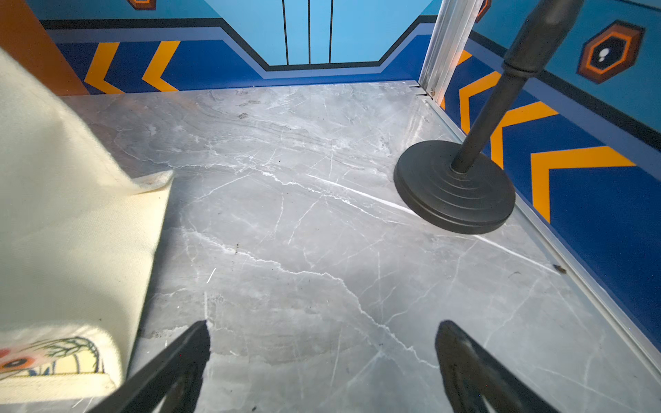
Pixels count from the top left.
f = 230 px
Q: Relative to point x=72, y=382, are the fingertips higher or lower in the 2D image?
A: Higher.
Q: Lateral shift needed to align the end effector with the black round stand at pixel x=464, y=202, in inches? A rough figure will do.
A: Right 5in.
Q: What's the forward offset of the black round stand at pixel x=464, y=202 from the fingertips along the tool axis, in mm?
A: 126mm.
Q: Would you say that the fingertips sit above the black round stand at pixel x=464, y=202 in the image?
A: No.
